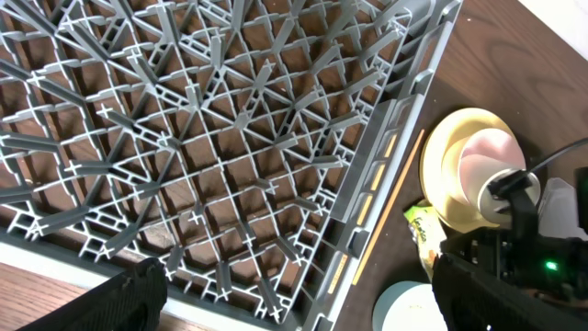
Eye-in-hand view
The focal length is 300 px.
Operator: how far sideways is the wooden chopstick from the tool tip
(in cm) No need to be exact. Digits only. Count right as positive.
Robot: 18
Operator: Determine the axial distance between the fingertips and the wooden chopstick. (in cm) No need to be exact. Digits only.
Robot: 33
